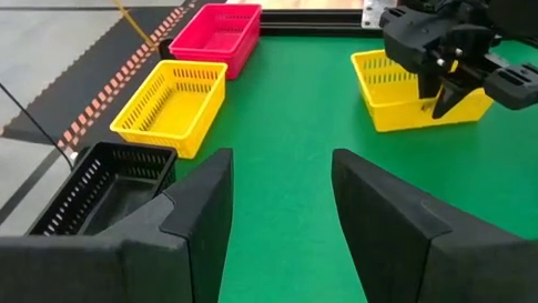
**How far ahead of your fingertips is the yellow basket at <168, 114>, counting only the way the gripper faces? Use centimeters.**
40.3 centimeters

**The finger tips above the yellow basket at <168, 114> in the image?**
No

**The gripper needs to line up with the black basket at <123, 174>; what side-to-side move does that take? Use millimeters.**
Left: 170 millimeters

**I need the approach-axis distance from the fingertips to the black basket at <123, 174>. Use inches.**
11.9 inches

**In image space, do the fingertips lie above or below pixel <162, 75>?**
Below

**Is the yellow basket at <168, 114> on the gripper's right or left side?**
Left

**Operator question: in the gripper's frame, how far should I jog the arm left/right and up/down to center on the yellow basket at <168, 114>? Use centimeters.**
Left: 13.1 centimeters and down: 13.9 centimeters

